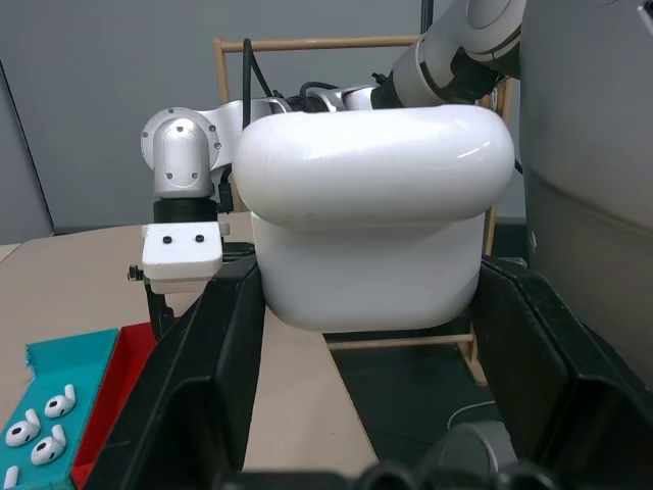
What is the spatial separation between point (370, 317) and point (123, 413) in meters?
0.052

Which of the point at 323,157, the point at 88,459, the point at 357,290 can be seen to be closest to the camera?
the point at 323,157

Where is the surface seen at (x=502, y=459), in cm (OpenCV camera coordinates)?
(13.3, 16.2, 30.3)

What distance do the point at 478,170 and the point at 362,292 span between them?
3.5 cm

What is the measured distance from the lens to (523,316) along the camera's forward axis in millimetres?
70

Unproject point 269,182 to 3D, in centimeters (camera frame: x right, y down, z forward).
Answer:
(-1.0, -1.1, 7.0)

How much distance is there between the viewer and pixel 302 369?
0.319 metres

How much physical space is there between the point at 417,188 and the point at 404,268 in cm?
2.2

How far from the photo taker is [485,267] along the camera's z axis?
89 millimetres

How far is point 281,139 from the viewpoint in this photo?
70 millimetres

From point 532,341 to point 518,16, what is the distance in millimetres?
250

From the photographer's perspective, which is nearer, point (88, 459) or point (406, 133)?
point (406, 133)

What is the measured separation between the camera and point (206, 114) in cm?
33.4

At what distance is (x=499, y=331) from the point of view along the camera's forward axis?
0.079 m

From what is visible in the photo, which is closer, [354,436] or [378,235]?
[378,235]

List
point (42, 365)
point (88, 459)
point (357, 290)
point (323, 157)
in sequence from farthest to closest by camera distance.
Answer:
point (42, 365)
point (88, 459)
point (357, 290)
point (323, 157)

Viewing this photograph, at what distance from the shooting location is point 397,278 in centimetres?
8.7

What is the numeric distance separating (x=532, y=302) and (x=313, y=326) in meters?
0.046

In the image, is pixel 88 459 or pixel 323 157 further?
pixel 88 459

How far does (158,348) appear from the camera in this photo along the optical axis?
0.064 m

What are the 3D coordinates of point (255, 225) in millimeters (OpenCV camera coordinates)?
(-15, -5, 85)

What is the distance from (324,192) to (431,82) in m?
0.293

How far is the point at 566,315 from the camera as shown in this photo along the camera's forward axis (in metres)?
0.067
